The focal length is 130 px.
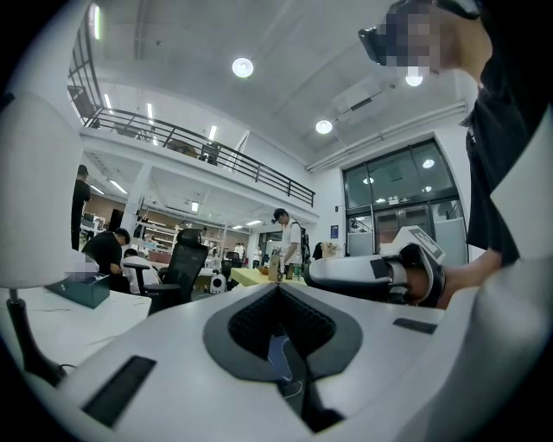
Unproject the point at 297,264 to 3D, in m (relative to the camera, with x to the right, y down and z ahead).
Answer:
(0.243, 0.518, 1.476)

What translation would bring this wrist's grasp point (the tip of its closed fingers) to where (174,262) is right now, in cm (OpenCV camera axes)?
(-96.5, 33.6, 90.0)

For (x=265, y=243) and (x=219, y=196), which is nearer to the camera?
(x=219, y=196)

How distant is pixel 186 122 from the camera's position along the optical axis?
3.868 m

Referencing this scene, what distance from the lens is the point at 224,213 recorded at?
199.52 inches

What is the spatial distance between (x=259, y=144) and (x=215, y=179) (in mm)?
2248

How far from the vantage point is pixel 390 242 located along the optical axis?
2.963m

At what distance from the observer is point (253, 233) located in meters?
7.045

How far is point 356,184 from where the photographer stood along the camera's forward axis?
4230mm

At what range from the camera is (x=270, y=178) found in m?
4.172

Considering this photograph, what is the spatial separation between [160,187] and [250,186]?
2.737 m

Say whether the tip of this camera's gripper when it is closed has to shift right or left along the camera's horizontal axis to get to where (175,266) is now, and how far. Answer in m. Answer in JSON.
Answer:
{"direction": "left", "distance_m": 0.922}

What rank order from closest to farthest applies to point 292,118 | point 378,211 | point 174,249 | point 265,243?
1. point 174,249
2. point 378,211
3. point 292,118
4. point 265,243

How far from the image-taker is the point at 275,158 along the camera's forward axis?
4.374 m

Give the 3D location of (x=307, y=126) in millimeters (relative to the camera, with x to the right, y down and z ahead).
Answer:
(1163, -3612, 4330)

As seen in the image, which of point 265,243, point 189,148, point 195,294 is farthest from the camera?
point 265,243

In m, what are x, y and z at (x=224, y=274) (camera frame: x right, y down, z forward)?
(-1.196, 1.226, 2.746)

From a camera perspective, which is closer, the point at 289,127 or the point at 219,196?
the point at 219,196

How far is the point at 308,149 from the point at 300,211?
301.4 cm

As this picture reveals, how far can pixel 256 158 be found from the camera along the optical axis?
3894 millimetres

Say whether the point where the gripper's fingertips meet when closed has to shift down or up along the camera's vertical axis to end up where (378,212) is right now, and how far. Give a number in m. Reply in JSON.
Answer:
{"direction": "up", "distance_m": 0.286}

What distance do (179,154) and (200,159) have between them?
791mm

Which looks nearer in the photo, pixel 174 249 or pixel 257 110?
pixel 174 249

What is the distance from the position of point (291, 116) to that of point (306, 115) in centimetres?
53.1

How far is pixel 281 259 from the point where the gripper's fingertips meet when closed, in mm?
1265

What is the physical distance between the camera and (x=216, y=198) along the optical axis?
3.732 m

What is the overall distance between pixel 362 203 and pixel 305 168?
107.03 inches
